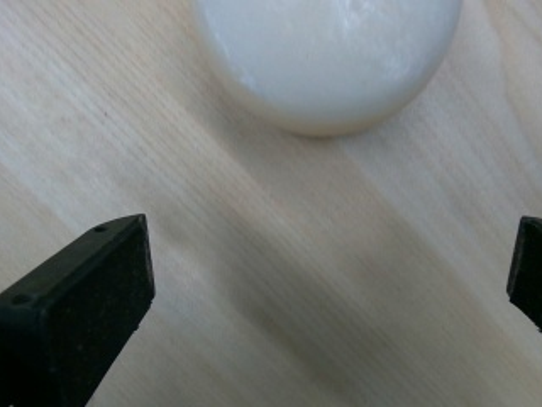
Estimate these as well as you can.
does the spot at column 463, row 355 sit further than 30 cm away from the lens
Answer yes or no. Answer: No.
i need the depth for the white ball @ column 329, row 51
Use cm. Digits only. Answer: 8.1
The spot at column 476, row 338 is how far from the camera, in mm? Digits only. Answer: 128
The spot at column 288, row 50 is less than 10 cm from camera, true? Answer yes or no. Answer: Yes.
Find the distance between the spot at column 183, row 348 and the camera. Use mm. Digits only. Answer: 128
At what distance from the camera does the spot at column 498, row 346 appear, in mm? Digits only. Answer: 128
